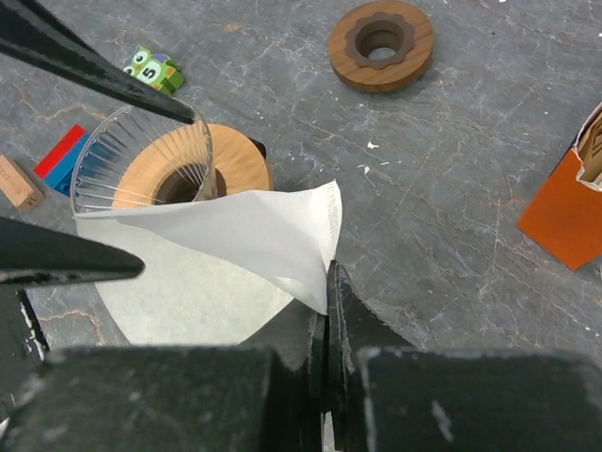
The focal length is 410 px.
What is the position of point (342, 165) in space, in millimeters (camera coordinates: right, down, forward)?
(39, -56, 375)

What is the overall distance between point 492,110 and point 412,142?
7.7cm

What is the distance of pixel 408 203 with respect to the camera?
1.136 ft

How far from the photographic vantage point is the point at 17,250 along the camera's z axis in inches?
4.60

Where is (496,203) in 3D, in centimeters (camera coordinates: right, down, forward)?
(16.3, -1.8, 32.6)

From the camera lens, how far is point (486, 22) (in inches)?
15.15

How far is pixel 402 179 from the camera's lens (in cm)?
35.5

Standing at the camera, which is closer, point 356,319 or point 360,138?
point 356,319

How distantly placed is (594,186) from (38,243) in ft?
0.79

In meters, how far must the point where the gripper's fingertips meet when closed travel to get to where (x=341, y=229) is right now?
0.21

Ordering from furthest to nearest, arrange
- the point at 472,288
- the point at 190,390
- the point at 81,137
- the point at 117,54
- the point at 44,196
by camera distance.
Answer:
the point at 117,54 → the point at 44,196 → the point at 81,137 → the point at 472,288 → the point at 190,390

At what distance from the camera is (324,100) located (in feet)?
1.32

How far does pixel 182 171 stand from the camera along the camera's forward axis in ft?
0.97

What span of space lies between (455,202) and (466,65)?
14.2 centimetres

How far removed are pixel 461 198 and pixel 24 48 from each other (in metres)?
0.31

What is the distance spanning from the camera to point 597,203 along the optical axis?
0.21m

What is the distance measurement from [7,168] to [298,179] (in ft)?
1.07

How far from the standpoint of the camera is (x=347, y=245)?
349 millimetres

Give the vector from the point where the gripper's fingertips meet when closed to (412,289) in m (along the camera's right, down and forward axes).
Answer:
(0.080, 0.034, 0.173)

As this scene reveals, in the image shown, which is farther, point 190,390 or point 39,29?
point 39,29

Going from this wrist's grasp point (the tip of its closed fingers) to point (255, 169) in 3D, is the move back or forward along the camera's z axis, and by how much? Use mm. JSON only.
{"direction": "forward", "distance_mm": 134}

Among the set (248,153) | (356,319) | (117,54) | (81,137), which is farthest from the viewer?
(117,54)

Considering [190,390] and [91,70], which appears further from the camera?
[91,70]

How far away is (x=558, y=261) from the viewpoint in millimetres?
299

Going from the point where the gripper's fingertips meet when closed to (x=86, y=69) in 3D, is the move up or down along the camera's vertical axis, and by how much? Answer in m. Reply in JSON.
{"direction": "up", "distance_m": 0.055}

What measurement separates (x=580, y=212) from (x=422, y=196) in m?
0.14

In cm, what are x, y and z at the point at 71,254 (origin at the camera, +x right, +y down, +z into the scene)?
(-6.8, 0.9, 12.6)
